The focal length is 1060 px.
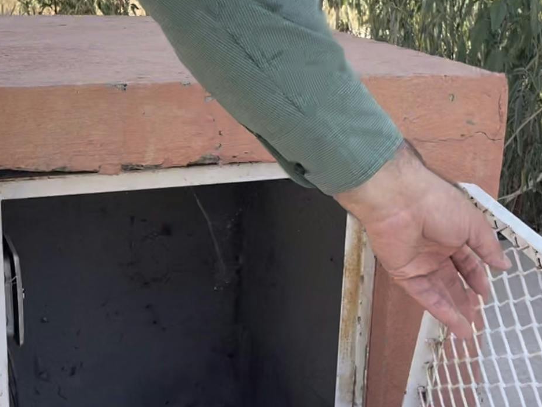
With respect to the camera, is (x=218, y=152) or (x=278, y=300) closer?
(x=218, y=152)

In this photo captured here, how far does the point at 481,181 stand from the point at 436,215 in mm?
1049

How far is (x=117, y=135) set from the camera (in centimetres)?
229

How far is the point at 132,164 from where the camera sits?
7.66 ft

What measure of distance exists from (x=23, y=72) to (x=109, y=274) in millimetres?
1839

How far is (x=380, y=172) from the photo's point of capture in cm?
159

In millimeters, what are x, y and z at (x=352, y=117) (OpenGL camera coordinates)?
(118, 123, -1536)

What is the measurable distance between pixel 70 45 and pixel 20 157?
2.38 feet

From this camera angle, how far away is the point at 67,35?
3.10 meters

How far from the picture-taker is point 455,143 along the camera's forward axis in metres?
2.63

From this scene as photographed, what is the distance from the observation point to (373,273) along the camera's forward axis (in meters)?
2.77

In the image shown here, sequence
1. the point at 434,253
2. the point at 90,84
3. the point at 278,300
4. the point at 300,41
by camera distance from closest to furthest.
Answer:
the point at 300,41 → the point at 434,253 → the point at 90,84 → the point at 278,300

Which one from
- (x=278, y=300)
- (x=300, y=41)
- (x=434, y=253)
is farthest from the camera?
(x=278, y=300)

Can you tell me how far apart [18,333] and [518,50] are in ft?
8.35

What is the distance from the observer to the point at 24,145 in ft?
7.24

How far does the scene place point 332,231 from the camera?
311 centimetres

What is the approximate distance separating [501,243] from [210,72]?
1277mm

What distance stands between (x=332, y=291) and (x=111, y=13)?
2824 millimetres

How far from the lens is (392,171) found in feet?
5.27

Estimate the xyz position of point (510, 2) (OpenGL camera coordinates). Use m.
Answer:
(0.95, 0.79, -4.23)

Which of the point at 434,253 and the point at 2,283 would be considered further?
the point at 2,283

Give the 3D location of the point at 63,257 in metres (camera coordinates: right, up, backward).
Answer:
(-0.78, -0.20, -4.00)
